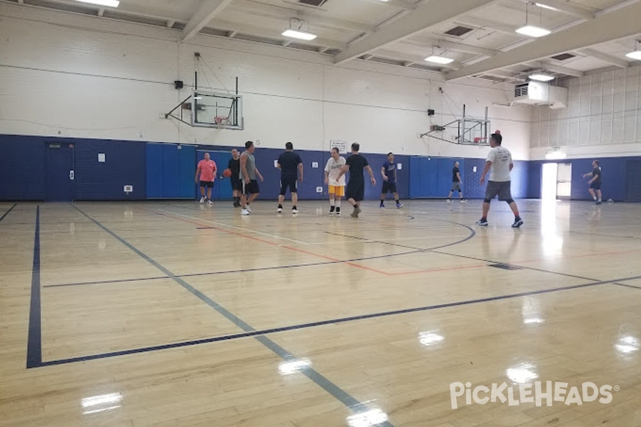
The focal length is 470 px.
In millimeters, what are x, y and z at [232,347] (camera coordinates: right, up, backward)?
(-445, -680, -2395)

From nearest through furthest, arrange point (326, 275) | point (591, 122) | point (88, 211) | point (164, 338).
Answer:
point (164, 338), point (326, 275), point (88, 211), point (591, 122)

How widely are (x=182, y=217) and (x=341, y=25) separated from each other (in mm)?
11608

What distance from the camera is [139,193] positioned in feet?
63.0

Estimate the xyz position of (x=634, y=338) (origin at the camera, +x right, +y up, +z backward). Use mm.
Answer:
(1720, -682, -2588)

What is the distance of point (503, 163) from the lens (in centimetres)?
930

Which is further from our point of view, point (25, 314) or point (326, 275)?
point (326, 275)

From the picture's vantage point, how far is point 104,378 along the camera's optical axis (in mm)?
2002

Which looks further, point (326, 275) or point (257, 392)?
point (326, 275)

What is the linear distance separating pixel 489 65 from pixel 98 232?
791 inches

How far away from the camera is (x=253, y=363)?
2.19 metres

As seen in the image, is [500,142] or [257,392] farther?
[500,142]

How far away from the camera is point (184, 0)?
653 inches

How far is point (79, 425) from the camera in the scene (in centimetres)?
161

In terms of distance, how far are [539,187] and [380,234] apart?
25749 mm

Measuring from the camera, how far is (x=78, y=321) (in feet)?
9.21

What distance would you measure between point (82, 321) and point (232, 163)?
12113mm

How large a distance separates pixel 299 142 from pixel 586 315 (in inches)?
776

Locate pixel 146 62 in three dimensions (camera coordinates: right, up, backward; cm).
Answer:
(-685, 595, -1864)

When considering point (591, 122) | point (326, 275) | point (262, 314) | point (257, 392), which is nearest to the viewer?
point (257, 392)

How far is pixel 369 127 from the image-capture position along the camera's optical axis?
2386 cm

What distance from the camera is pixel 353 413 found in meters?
1.71

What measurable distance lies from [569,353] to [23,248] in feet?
19.3
